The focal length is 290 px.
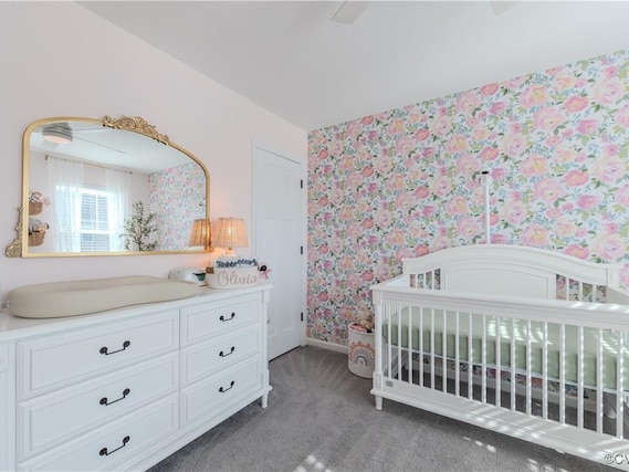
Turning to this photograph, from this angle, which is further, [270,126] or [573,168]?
[270,126]

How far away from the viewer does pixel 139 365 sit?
1329 mm

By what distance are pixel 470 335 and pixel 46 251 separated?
227 cm

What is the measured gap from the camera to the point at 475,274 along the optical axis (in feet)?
7.44

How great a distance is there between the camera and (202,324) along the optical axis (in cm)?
159

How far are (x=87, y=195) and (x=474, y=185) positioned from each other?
8.68 feet

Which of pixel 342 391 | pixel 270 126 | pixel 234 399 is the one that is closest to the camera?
pixel 234 399

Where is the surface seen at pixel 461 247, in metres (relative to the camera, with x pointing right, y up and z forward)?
(1.20, -0.09, 2.33)

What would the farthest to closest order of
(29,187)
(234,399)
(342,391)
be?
(342,391) → (234,399) → (29,187)

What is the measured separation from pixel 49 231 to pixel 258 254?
4.70 feet

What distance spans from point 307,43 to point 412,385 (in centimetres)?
228

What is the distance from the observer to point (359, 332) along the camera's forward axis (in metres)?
2.50

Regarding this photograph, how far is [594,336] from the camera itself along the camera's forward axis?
5.54 ft

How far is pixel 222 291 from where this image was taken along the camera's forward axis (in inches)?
68.3

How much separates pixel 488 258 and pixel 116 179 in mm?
2608

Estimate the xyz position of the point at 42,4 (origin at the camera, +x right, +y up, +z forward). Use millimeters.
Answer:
(-1308, 1112, 1407)

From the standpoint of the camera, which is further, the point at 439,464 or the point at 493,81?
the point at 493,81

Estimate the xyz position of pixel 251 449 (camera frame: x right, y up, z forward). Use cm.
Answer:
(-35, -118, 160)

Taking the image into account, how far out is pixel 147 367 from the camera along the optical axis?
4.44 ft

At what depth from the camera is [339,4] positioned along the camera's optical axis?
1508mm

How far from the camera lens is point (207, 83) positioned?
2173mm

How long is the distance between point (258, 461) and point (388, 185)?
2.28m
